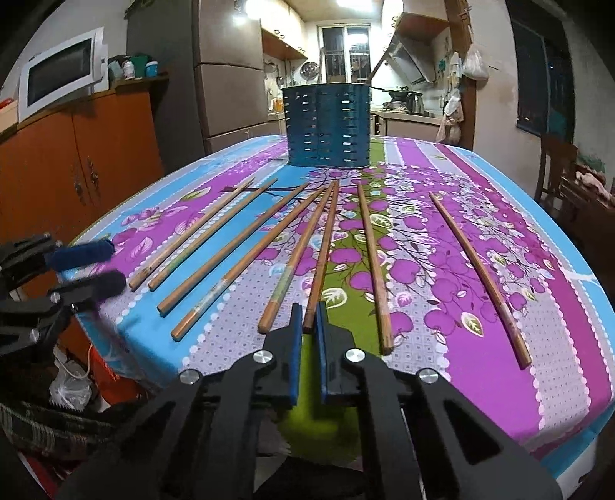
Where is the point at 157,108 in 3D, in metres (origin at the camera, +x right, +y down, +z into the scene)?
(-0.737, -0.711, 0.804)

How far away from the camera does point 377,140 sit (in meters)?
0.60

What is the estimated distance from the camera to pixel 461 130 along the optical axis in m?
1.14

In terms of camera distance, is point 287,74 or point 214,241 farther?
point 287,74

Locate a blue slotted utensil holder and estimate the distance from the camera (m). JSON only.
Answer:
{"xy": [327, 127], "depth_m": 0.328}

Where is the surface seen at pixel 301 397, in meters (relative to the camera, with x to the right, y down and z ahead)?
(-0.003, 0.065, 0.093)

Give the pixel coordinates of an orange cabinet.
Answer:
[77, 161]

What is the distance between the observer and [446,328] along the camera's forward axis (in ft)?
0.38

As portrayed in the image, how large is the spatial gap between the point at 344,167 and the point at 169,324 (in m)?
0.33

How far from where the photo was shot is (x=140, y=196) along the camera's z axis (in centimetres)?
37.0

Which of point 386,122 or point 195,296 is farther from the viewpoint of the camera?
point 386,122

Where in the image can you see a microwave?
(62, 77)

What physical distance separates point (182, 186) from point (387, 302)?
398 mm

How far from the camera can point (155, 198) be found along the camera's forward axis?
343 mm

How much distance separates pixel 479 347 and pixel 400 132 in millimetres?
1724

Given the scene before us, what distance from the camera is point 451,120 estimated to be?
3.726 ft

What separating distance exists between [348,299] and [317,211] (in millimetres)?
112

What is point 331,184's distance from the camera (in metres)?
0.30

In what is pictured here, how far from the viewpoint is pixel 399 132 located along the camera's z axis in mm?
1440

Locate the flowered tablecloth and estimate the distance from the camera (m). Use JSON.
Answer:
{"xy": [442, 246], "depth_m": 0.178}

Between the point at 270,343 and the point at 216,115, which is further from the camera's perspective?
the point at 216,115
